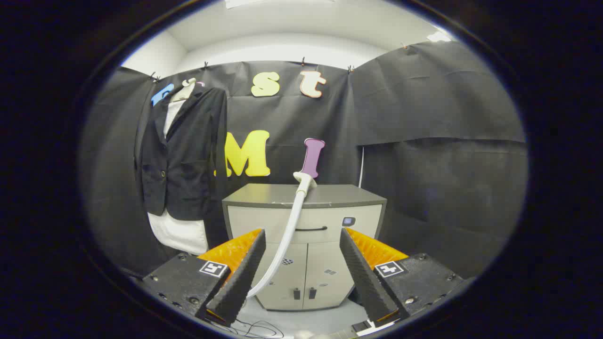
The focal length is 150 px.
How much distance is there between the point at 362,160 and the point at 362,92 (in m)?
0.522

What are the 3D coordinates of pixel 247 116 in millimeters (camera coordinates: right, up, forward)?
(-371, 404, 847)

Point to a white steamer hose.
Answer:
(288, 236)

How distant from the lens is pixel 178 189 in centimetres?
42.2

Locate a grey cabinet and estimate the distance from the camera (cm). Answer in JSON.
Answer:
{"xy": [329, 219], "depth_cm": 42.5}

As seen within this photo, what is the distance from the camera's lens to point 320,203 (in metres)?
0.423

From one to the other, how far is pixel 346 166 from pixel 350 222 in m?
0.566

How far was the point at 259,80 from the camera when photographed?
0.849 metres

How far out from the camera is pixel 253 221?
0.406m

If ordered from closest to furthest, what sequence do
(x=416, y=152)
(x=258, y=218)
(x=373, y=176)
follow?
(x=258, y=218), (x=416, y=152), (x=373, y=176)

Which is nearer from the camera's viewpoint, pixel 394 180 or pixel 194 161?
pixel 194 161

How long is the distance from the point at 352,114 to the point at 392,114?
329 mm

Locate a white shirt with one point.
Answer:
(177, 231)

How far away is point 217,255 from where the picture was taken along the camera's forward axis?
79 millimetres

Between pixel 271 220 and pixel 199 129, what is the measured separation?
1.557 ft

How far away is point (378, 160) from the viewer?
794 mm

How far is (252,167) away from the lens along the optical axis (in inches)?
34.18

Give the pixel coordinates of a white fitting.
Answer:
[304,181]

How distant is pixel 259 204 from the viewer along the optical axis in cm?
40.4

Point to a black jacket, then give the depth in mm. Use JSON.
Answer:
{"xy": [182, 151], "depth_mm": 429}

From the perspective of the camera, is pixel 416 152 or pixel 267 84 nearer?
pixel 416 152

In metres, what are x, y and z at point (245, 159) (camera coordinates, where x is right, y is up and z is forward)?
(-0.359, 0.089, 0.856)
